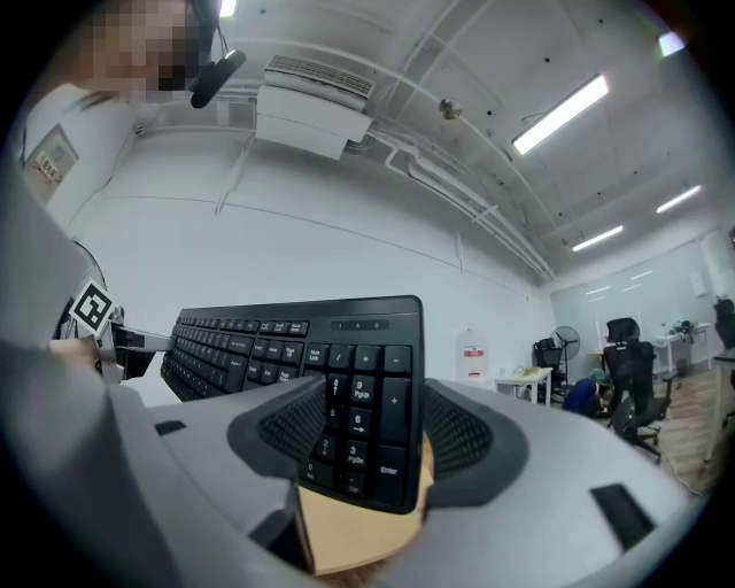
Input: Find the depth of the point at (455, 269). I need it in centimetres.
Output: 202.6cm
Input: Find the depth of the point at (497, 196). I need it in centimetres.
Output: 239.5cm
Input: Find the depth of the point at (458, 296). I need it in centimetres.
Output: 190.6cm
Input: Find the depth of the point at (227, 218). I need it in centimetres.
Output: 109.2cm
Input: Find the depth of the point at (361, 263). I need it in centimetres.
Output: 147.7cm
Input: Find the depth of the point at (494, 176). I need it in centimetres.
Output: 223.9cm
